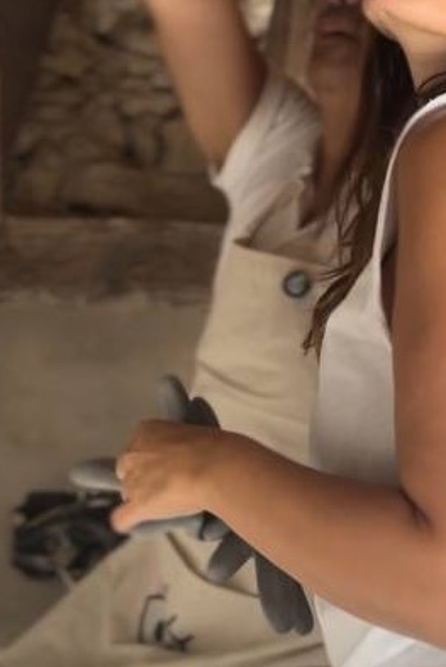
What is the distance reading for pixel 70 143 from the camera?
2.03 m

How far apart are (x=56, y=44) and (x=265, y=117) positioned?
0.55 m

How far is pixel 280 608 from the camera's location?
1229mm

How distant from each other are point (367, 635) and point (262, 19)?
1098 mm

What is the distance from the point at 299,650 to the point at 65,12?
915 mm

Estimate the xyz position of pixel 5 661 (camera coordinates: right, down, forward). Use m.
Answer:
(-0.22, 0.33, 1.59)

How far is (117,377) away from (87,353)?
0.05 meters

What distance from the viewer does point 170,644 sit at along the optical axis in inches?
61.6

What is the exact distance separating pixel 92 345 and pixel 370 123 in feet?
2.75

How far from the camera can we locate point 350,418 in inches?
42.6

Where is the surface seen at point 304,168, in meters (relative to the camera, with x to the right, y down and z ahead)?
(0.08, -0.16, 1.53)

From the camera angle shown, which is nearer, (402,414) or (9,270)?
(402,414)

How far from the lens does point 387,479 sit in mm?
1068

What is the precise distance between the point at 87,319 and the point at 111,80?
1.05 feet

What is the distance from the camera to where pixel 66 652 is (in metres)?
1.58

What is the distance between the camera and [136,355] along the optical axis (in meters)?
2.09

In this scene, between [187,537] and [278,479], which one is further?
[187,537]

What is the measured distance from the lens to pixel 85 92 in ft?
6.65

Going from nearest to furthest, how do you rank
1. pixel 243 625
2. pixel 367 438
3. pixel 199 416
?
pixel 367 438, pixel 199 416, pixel 243 625

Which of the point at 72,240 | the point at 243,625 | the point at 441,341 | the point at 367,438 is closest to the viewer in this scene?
the point at 441,341

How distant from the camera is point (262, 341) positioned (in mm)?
1494

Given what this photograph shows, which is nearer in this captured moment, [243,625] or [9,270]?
[243,625]

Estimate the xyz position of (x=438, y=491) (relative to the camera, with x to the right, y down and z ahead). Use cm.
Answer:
(12, 9, 87)
